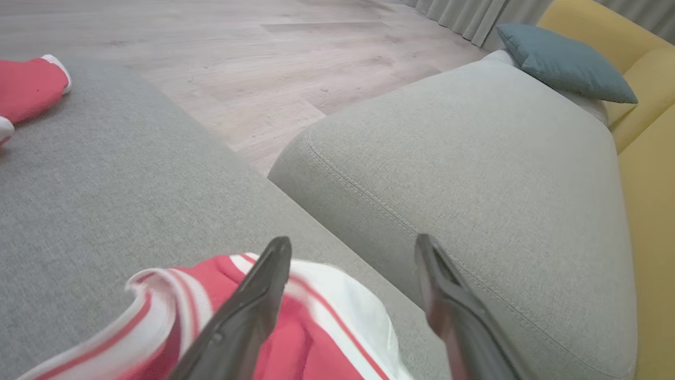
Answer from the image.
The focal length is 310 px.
Operator: Tell me the distance from the camera to the point at column 595, row 65. Use cm. Just the number.
Robot: 118.7
Operator: Checking: how far is the point at column 674, row 140 from the point at column 595, row 65? Use cm. Just the number.
Robot: 58.3
Operator: Of the point at column 54, row 379 and the point at column 421, row 28, which is a longer way from the camera?
Robot: point at column 421, row 28
Operator: How far into the scene is the point at column 4, row 209, counting from the camera? Use cm. Just the number.
Robot: 20.2
Operator: Tell me if the point at column 122, row 45 is farther away than the point at column 674, row 140. Yes or no?
Robot: yes
Operator: Based on this photo, what's the distance between the point at column 122, row 45 and the point at column 54, row 379? Use cm. Just the number.
Robot: 129.4
Operator: What is the distance between the camera and the point at column 225, row 28? Use cm. Just the number.
Robot: 147.1
